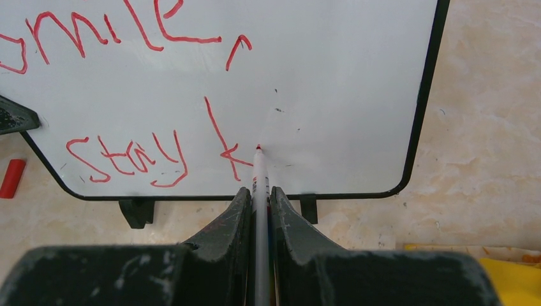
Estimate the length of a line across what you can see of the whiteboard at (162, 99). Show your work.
Real size ≈ 28.4 cm
Endpoints: (11, 99), (417, 99)
Size in the image = 417 - 11 = 406 px
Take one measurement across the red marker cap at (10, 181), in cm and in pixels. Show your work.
Real size ≈ 4.3 cm
Endpoints: (4, 198), (19, 158)
Size in the image = √((19 - 4)² + (198 - 158)²) = 43 px
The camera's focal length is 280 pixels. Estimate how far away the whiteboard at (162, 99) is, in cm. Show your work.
Depth = focal length · real size / size in the image = 280 · 28.4 / 406 = 19.6 cm
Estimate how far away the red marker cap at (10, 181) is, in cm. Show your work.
Depth = focal length · real size / size in the image = 280 · 4.3 / 43 = 28.0 cm
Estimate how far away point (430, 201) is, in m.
0.24
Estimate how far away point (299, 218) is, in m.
0.10
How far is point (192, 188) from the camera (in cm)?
23.3
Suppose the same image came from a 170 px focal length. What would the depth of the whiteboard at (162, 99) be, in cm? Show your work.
Depth = focal length · real size / size in the image = 170 · 28.4 / 406 = 11.9 cm
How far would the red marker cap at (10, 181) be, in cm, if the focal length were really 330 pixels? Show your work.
Depth = focal length · real size / size in the image = 330 · 4.3 / 43 = 33.0 cm
